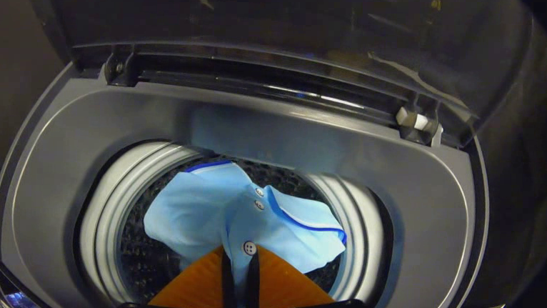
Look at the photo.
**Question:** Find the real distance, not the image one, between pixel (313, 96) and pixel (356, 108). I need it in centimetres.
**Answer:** It comes to 4.1 cm.

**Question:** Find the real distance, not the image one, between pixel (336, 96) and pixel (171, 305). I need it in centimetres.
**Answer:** It comes to 20.3 cm.

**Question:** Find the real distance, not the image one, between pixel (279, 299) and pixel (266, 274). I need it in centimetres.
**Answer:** It comes to 2.5 cm.

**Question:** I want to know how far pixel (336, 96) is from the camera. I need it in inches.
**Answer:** Depth: 7.5 in.

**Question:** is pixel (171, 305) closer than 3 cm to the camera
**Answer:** no

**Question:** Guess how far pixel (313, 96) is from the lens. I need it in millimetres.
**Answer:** It's about 188 mm away.

